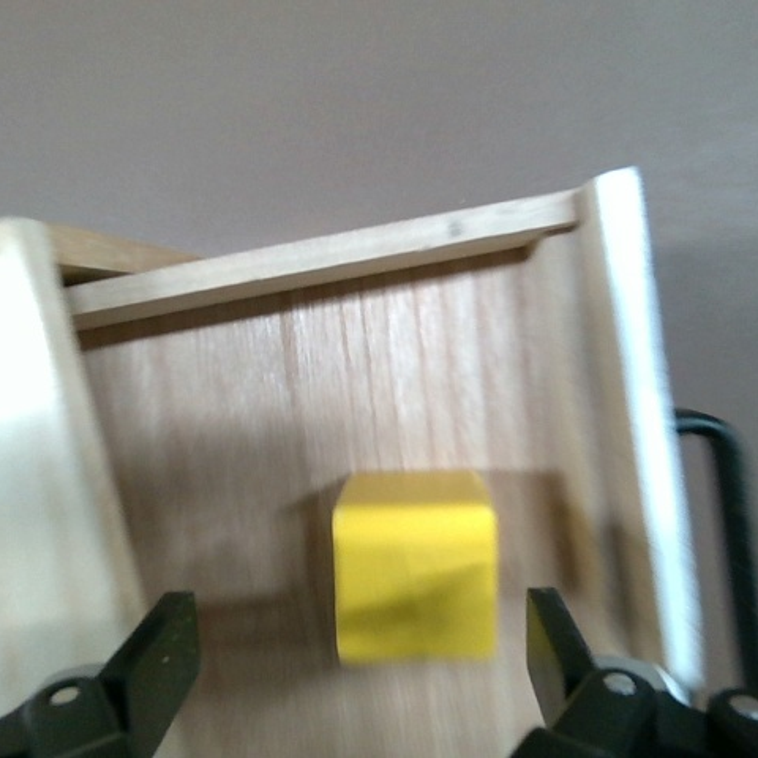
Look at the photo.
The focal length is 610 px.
The real-world width of the small bright yellow cube seen at (x=414, y=532) is close to four centimetres.
Looking through the camera, the small bright yellow cube seen at (x=414, y=532) is about seventeen centimetres away.
